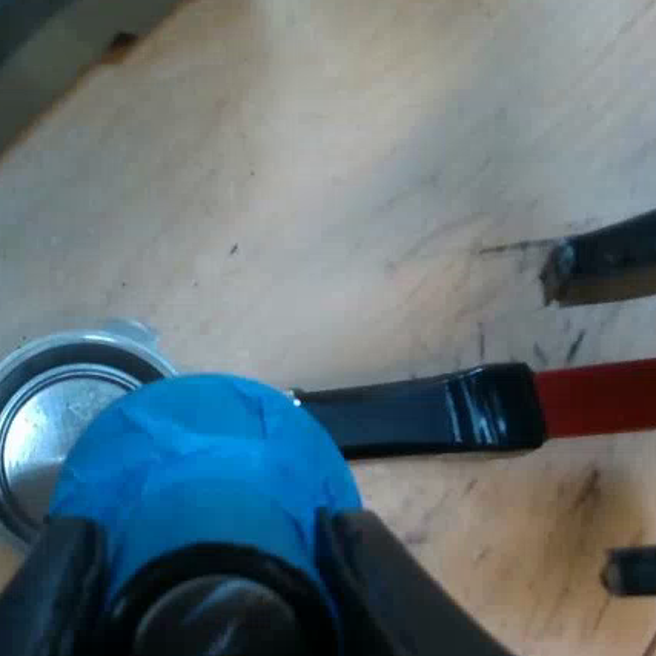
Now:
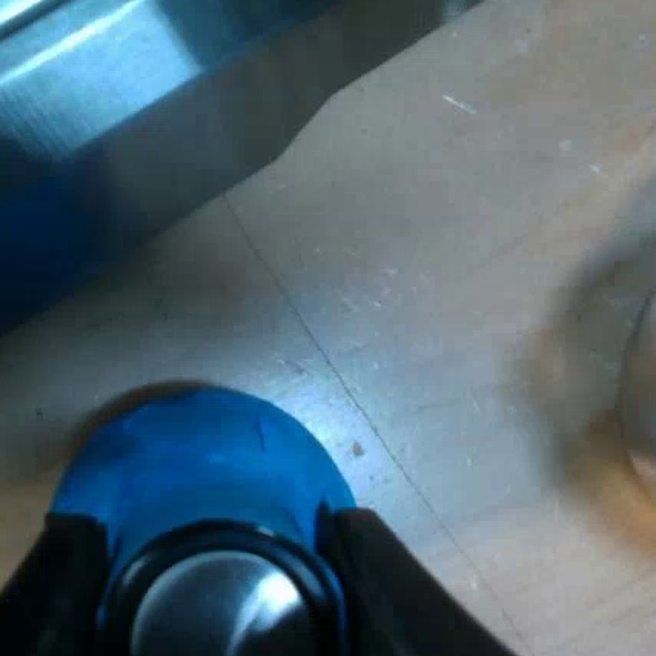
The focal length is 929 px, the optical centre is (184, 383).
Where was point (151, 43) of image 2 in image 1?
out of view
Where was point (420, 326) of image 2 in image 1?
out of view
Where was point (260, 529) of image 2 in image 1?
moved
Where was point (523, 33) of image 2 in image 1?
out of view
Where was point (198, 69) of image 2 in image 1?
out of view
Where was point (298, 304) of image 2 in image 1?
out of view
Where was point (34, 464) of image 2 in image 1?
out of view
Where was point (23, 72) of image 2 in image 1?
out of view
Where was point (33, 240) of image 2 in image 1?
out of view
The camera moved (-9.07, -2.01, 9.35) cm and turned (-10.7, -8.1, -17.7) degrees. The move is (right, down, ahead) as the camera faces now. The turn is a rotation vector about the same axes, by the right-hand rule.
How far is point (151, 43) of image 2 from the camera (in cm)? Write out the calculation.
Same point in image 1: out of view, so can't triangulate
Depth ≈ 10.4 cm
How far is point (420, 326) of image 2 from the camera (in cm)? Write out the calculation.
Same point in image 1: out of view, so can't triangulate
Depth ≈ 16.3 cm
